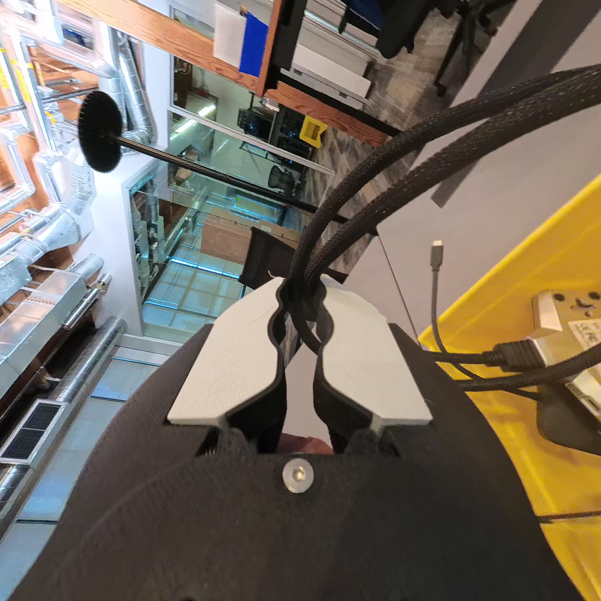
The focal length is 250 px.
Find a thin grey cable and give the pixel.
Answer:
(435, 260)

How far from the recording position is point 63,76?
8.573 ft

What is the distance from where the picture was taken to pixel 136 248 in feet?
13.62

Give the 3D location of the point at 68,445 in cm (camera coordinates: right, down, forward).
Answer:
(-333.2, 208.5, 361.5)

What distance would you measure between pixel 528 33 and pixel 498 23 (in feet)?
5.14

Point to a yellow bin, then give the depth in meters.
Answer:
[533,269], 0.194 meters

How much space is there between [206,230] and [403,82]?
281.1cm

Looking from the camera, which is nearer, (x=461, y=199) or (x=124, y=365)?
(x=461, y=199)

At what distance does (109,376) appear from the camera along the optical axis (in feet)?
14.19

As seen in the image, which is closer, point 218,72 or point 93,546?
point 93,546

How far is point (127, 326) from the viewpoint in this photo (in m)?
4.40

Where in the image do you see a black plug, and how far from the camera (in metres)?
(510, 356), 0.177 metres

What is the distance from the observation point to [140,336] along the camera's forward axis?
4.62 metres

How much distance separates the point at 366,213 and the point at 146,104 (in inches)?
161.48

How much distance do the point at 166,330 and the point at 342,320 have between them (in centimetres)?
549.4

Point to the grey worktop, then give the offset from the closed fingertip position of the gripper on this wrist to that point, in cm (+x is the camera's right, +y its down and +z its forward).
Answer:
(507, 201), offset (26.1, -11.4, 17.6)

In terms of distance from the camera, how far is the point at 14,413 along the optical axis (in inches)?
120.96

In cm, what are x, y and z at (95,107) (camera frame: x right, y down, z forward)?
(-105.9, -99.8, 130.1)

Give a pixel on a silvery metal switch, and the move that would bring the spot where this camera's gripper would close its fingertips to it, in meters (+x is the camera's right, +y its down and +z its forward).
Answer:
[559, 344], offset (0.175, 0.041, 0.028)

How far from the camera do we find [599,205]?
159mm

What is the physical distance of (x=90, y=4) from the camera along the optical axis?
1797 millimetres
